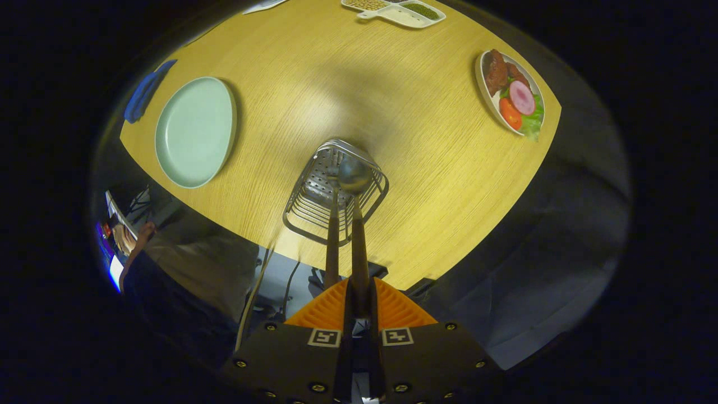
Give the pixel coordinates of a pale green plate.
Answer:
(193, 132)

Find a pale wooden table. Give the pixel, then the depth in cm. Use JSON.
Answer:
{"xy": [392, 101], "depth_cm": 19.9}

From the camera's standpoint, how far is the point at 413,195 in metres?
0.278

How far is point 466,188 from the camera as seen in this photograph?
0.276m

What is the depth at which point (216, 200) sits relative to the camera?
0.252 meters

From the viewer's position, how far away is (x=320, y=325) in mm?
78

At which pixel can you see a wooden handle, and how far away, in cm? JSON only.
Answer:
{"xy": [359, 247], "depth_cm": 15.3}

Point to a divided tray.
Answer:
(401, 10)

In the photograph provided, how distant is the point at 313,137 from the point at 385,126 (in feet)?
0.314

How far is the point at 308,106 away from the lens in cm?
19.4

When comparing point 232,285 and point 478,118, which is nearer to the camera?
point 478,118

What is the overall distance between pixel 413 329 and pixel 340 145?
21.2 cm

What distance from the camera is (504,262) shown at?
499mm

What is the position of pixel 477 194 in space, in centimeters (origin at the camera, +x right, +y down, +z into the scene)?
(20.3, -3.0, 28.4)

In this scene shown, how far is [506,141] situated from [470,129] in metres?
0.089

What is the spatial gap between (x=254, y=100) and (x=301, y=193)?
179mm

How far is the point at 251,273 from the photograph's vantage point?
466mm

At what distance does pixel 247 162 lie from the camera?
0.226 metres

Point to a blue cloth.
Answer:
(145, 92)

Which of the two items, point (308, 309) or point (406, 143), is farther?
point (406, 143)

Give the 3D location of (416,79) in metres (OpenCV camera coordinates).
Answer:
(0.071, -0.200, 0.180)

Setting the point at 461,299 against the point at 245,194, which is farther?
the point at 461,299

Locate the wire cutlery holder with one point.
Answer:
[339, 187]
